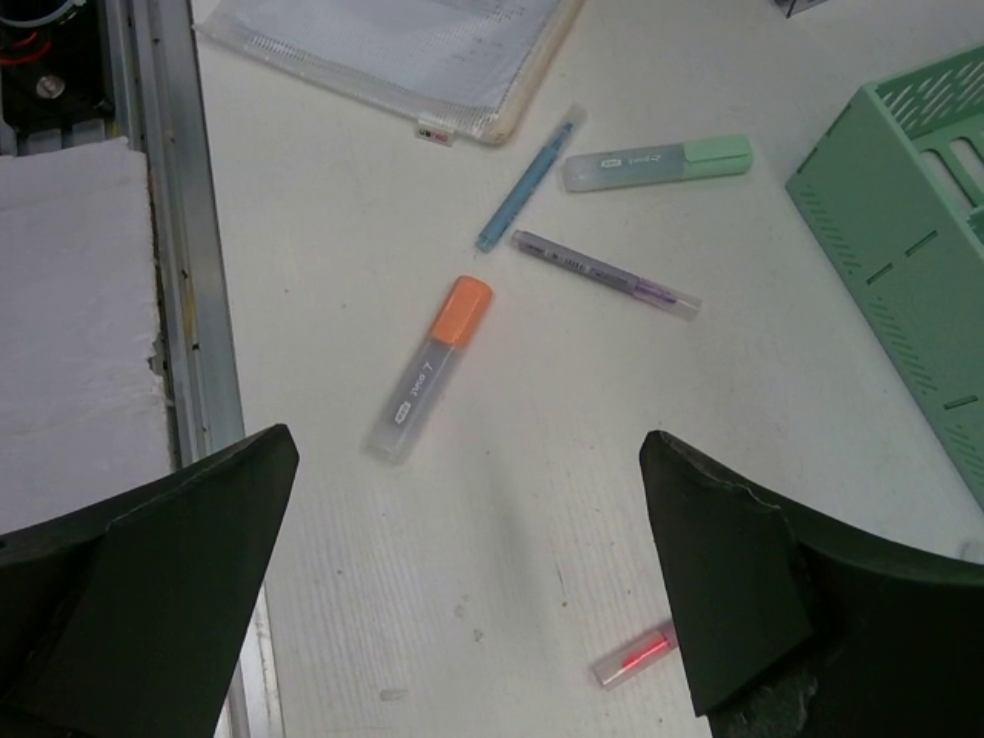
will need to grip the orange-capped highlighter at column 434, row 368, how wide is it
Use cm.
2.5 cm
will need to grip the green highlighter at column 655, row 162, how wide is it
Use cm.
2.4 cm
How long do you think the green highlighter at column 655, row 162 is, in cm?
11.8 cm
Which is the more distant of the metal rail and the green slotted file rack?
the metal rail
Longest side of the orange-capped highlighter at column 434, row 368 — how long, in cm?
11.6 cm
Looking at this photo, what's the depth of the orange-capped highlighter at column 434, row 368, in cm?
34.3 cm
How do the purple pen at column 605, row 272 and the red core compare, which is closer to the camera?
the red core
Find the distance between the green highlighter at column 655, row 162 and the camera. Use cm.
37.8 cm
